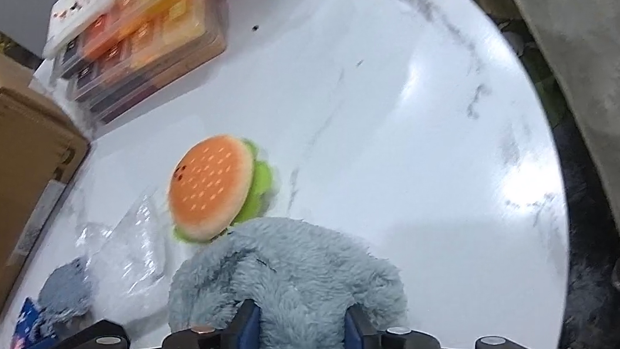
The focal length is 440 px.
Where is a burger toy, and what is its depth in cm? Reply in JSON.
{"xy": [220, 185], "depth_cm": 22.2}
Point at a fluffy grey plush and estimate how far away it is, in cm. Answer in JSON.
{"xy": [305, 272], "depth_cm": 14.3}
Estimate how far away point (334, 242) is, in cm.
15.0
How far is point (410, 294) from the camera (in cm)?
19.9
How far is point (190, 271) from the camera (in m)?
0.15
